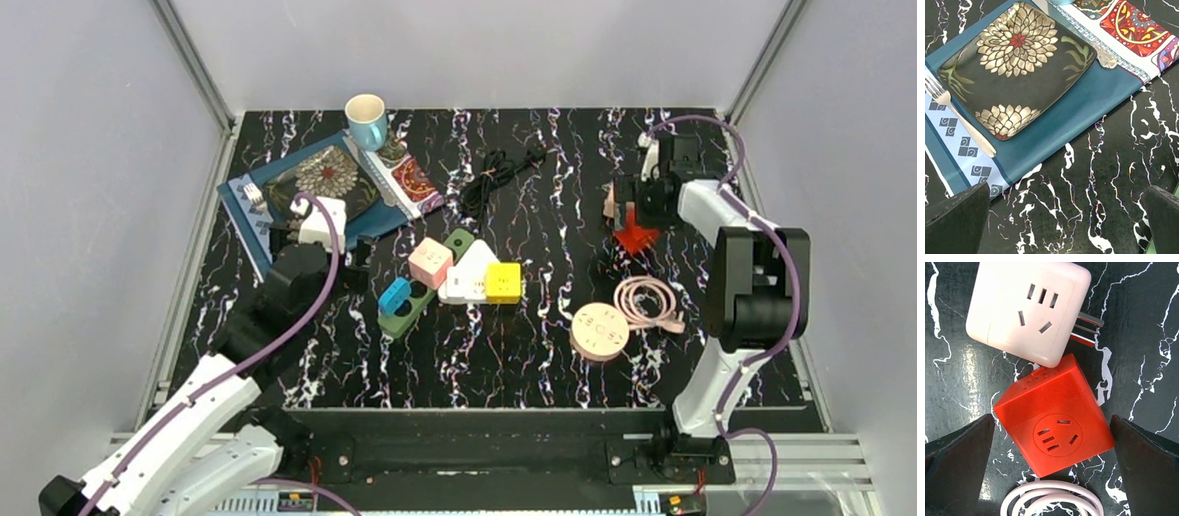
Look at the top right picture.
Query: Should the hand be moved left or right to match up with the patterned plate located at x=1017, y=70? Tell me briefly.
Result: Compared with the jaws, the patterned plate located at x=1017, y=70 is off to the left.
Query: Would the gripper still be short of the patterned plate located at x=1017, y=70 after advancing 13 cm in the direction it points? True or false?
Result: true
